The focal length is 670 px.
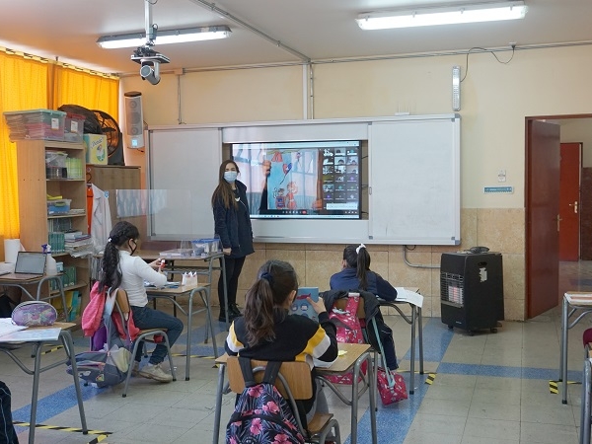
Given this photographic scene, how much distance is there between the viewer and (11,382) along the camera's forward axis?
5093 mm

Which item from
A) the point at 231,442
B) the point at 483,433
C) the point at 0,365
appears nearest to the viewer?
the point at 231,442

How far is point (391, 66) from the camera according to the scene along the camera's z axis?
7.05 metres

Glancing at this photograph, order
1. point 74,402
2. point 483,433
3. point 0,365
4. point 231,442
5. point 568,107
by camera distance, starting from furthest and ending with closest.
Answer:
point 568,107
point 0,365
point 74,402
point 483,433
point 231,442

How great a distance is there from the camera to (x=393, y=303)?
448 centimetres

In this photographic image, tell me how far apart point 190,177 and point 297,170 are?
126cm

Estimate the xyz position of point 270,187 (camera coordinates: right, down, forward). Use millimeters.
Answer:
(-278, -378, 7491)

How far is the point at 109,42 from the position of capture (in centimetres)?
620

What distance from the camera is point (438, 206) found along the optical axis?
6837mm

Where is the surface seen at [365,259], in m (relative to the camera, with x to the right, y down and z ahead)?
(0.45, 0.24, 4.31)

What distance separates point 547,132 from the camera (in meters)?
7.20

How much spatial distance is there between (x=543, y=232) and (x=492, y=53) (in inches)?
77.6

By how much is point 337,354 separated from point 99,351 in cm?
241

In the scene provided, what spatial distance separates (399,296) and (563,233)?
8.39 meters

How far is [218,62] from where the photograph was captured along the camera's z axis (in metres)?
7.48

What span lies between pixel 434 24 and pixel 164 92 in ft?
11.9

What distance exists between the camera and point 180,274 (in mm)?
7083

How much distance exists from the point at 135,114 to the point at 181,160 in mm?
769

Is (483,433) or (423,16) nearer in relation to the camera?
(483,433)

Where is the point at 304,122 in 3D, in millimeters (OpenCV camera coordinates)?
(91, -1063, 7223)

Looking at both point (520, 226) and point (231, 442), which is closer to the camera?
point (231, 442)

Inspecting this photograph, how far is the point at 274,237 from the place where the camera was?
294 inches

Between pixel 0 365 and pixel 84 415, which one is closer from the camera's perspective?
pixel 84 415
